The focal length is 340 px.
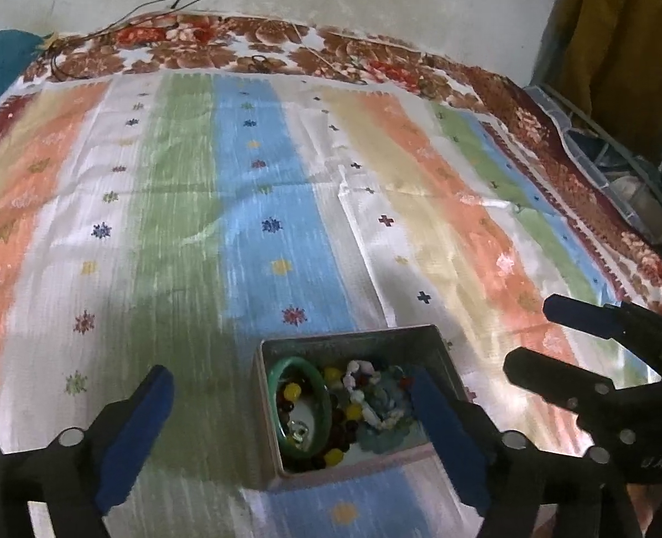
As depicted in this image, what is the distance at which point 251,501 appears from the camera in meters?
0.186

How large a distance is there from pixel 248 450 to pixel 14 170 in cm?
47.9

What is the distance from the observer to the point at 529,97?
101.1cm

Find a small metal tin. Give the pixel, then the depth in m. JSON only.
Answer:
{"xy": [439, 352], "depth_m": 0.247}

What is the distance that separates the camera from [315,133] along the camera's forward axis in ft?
1.700

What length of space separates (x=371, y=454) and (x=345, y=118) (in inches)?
21.62

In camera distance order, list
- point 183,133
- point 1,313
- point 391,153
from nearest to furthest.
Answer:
point 1,313, point 183,133, point 391,153

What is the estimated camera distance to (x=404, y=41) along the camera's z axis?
2.996 ft

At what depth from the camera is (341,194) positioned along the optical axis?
424 millimetres

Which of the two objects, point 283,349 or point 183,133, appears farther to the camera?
point 183,133

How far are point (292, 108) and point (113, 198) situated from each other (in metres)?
0.362

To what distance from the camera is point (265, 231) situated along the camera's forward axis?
360 millimetres

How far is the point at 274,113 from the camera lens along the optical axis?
530mm

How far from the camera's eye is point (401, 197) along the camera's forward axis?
18.10 inches

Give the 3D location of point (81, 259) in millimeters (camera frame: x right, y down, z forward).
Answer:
(-238, -12, 263)

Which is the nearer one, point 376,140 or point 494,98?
point 376,140

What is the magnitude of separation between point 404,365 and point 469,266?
7.67 inches

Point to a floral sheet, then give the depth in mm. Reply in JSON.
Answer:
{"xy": [342, 48], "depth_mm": 791}

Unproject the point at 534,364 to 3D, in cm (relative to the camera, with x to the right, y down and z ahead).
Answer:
(8.6, 3.8, 12.0)

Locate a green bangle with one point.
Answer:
[324, 403]

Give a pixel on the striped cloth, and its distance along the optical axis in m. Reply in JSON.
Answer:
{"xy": [188, 225], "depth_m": 0.336}
